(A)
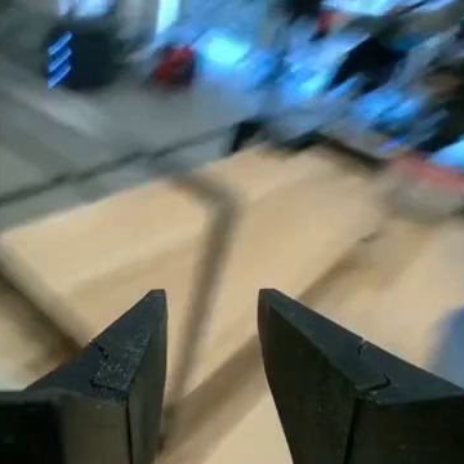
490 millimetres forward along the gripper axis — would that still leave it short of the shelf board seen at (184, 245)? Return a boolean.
false
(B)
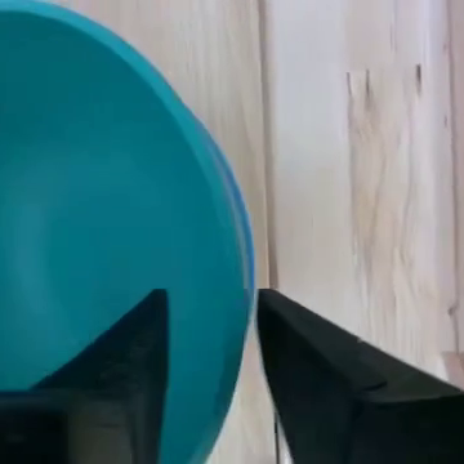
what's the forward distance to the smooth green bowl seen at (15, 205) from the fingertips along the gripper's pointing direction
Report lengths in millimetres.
The smooth green bowl seen at (15, 205): 73 millimetres.
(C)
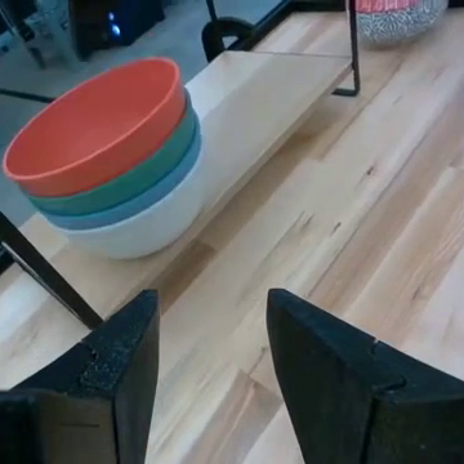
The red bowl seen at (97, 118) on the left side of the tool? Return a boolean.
true
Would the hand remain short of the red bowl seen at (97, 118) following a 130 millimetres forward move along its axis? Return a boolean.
true
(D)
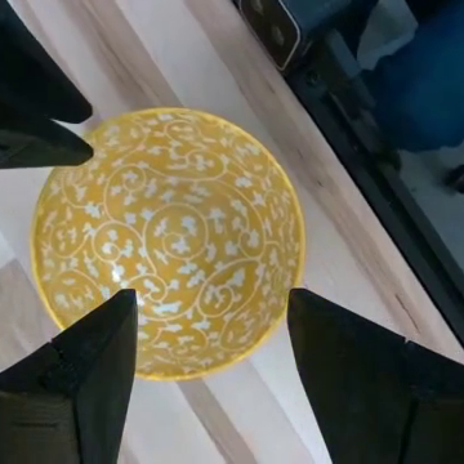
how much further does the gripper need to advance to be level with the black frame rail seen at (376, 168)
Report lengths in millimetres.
Something like 126 millimetres.
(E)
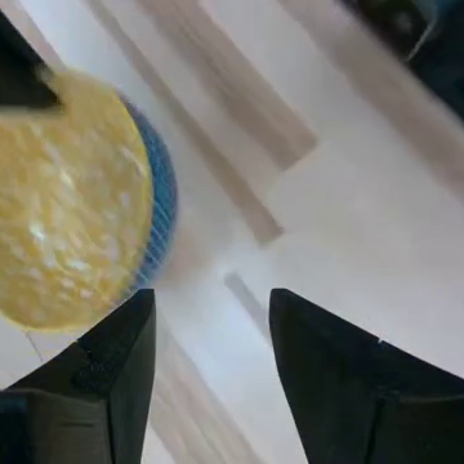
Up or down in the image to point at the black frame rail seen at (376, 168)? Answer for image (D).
Nudge it up.
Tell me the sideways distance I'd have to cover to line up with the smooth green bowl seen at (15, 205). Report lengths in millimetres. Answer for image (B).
About 77 millimetres to the left, I think.
